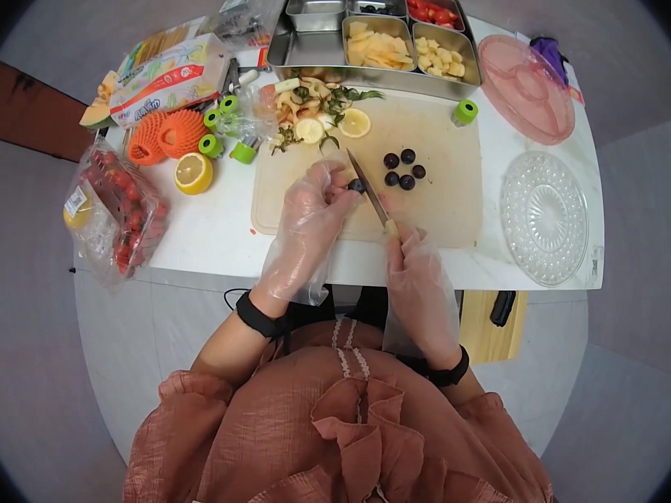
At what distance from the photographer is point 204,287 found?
1.07 meters

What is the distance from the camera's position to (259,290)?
28.9 centimetres

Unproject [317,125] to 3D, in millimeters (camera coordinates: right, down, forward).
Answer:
(-26, -179, 335)

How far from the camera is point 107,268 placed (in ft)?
0.88

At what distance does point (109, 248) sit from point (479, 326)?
2.792 feet

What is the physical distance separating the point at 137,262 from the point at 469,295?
0.76m

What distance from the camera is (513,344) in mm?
622

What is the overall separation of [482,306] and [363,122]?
0.58 m

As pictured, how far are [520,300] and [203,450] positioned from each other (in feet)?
2.67

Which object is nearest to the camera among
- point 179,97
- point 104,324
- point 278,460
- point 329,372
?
point 278,460

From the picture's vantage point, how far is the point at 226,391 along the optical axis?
0.823 ft

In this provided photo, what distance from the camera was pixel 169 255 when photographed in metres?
0.37

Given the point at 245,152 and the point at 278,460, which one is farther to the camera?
the point at 245,152

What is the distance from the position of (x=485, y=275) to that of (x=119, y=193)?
0.55 meters

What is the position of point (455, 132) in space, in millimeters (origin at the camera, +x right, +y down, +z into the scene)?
(183, -183, 334)

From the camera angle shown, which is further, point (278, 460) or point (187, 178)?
point (187, 178)

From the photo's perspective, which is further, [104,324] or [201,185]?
[104,324]

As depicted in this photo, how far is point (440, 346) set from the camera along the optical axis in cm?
27.4

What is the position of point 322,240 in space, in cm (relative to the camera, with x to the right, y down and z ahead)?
(-1.4, -1.2, 28.2)

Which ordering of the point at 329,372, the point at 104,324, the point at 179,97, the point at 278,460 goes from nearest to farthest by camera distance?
1. the point at 278,460
2. the point at 329,372
3. the point at 179,97
4. the point at 104,324

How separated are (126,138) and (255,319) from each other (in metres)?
0.44

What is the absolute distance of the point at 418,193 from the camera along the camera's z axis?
34.1cm

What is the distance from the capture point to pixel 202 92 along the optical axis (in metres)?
0.30
